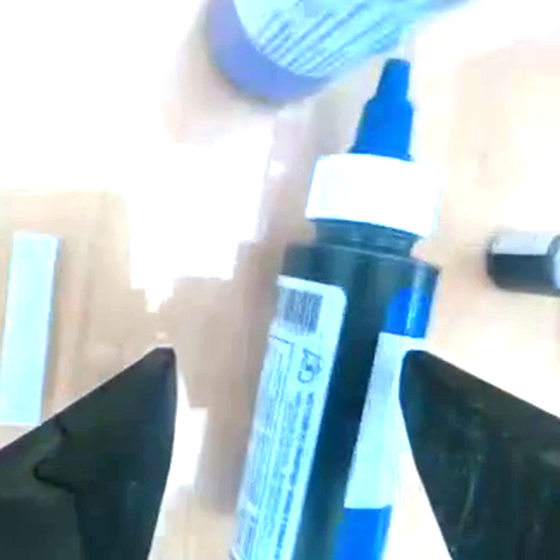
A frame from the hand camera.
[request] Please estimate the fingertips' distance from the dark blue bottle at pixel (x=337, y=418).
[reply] approx. 1.1 centimetres
